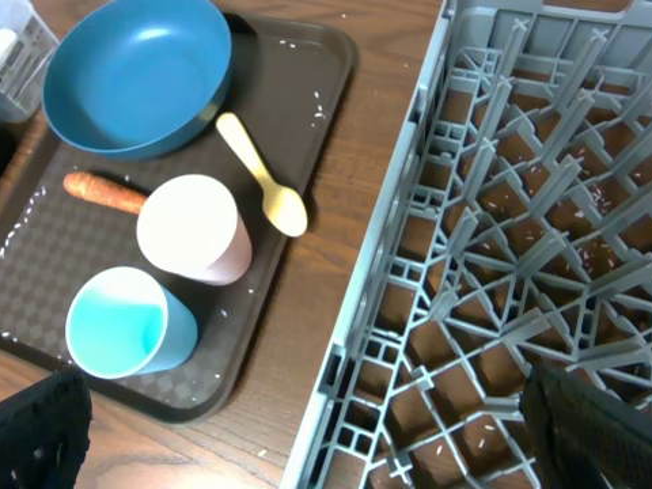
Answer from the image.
> How far off is the yellow spoon at <284, 211> from the hand's fingertips in centimeters? Round it. Answer in a sentence.
That's about 29 cm.
